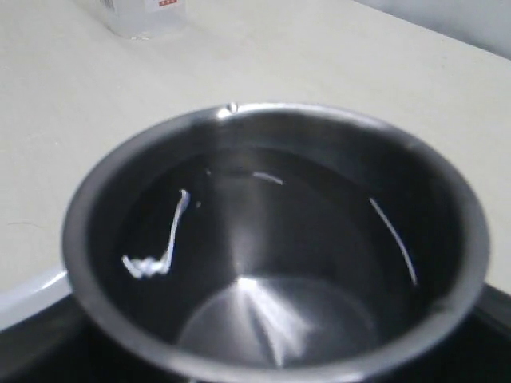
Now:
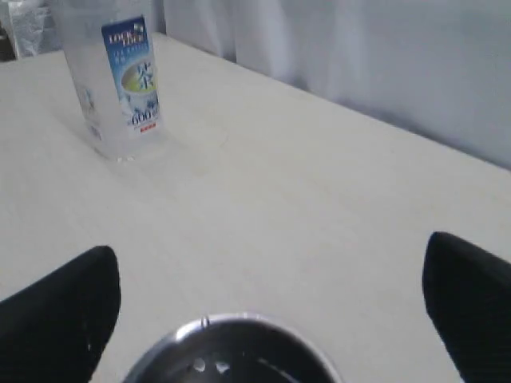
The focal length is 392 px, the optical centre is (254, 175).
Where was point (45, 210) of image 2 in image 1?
[47, 74]
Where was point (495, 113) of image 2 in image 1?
out of view
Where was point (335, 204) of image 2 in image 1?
[376, 102]
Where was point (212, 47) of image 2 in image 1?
out of view
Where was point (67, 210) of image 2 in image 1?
[71, 77]
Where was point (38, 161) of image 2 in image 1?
[43, 31]
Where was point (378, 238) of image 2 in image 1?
[424, 138]
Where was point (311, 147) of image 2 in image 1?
[350, 47]
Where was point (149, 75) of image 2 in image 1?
out of view
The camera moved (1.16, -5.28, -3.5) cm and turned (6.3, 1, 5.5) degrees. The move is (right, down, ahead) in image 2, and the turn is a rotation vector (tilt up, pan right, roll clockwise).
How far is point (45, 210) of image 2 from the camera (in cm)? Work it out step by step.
Same point in image 1: (47, 74)
Lens distortion: small
Without the rotation = (47, 74) rotated by (-6.3, -1, -5.5) degrees = (36, 138)
Disparity in y = 138 - 210 = -72 px
Pixels from centre = 138 - 175 = -37 px
Depth = (focal length · move down - pixels from centre · move ahead) / disparity = (392 · (-5.28) - (-37) · (-3.5)) / (-72) = (-2069.76 - 129.5) / (-72) = -2199.26 / (-72) = 30.5 cm
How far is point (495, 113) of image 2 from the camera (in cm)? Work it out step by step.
Same point in image 1: out of view, so can't triangulate
Estimated depth ≈ 34.8 cm
